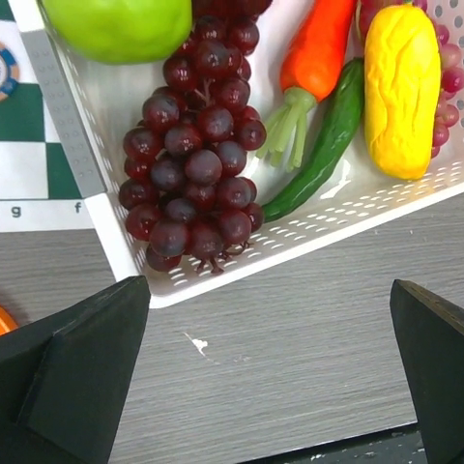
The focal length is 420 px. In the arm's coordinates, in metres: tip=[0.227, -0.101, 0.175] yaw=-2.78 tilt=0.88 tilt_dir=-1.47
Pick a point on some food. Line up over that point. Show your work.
Food: pixel (126, 31)
Going straight down, the gripper lands at: (218, 260)
Offset right in the picture ≈ -0.049 m
Offset up in the picture ≈ 0.113 m
Picture right, in the arm's axes = (cos(yaw), sin(yaw)) = (cos(-2.78), sin(-2.78)) = (-0.935, -0.354)
Picture up, in the arm's axes = (-sin(yaw), cos(yaw)) = (0.354, -0.935)
Move = offset right * picture right + offset up * picture up = -0.049 * (-0.935, -0.354) + 0.113 * (0.354, -0.935) = (0.086, -0.088) m
Goal = tip + move = (0.227, -0.101) + (0.086, -0.088) = (0.313, -0.189) m
Distance to move = sqrt(0.086^2 + (-0.088)^2) = 0.123 m
Already lined up (within 0.02 m)? 0.123 >= 0.02, so no
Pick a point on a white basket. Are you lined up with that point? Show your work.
White basket: pixel (95, 92)
Going straight down, the gripper lands at: (218, 260)
Offset right in the picture ≈ -0.071 m
Offset up in the picture ≈ 0.105 m
Picture right, in the arm's axes = (cos(yaw), sin(yaw)) = (cos(-2.78), sin(-2.78)) = (-0.935, -0.354)
Picture up, in the arm's axes = (-sin(yaw), cos(yaw)) = (0.354, -0.935)
Move = offset right * picture right + offset up * picture up = -0.071 * (-0.935, -0.354) + 0.105 * (0.354, -0.935) = (0.104, -0.073) m
Goal = tip + move = (0.227, -0.101) + (0.104, -0.073) = (0.331, -0.174) m
Distance to move = sqrt(0.104^2 + (-0.073)^2) = 0.127 m
Lined up (within 0.02 m)? 0.127 >= 0.02, so no
